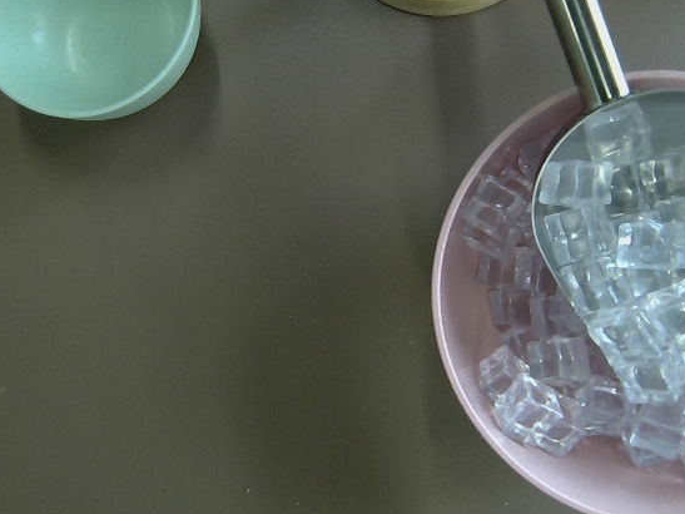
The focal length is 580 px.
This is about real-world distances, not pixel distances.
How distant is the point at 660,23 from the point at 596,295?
199mm

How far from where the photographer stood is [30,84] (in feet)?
1.10

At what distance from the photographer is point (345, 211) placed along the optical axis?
0.36 meters

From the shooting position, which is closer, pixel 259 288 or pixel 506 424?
pixel 506 424

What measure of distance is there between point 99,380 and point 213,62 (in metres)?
0.22

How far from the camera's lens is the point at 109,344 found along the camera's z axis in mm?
367

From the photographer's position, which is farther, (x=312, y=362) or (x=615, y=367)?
(x=312, y=362)

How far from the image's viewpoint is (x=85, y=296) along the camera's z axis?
370 millimetres

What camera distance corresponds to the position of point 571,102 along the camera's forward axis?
0.835ft

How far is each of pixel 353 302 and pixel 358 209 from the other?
0.189ft

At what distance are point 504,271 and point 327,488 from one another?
169mm

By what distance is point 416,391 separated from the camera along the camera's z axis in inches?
13.96

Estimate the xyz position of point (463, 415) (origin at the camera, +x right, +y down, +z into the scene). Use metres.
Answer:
(0.073, 0.095, 0.353)

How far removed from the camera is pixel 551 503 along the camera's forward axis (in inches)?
13.68

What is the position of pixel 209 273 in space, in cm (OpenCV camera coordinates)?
(-8.4, 1.1, 36.5)

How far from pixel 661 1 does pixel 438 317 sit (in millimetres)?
258

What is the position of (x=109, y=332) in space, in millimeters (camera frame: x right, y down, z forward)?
(-149, 48, 368)

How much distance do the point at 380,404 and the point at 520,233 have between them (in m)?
0.14

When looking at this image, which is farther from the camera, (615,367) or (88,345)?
(88,345)

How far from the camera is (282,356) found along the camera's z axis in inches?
14.19

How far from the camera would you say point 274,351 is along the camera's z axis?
1.184ft
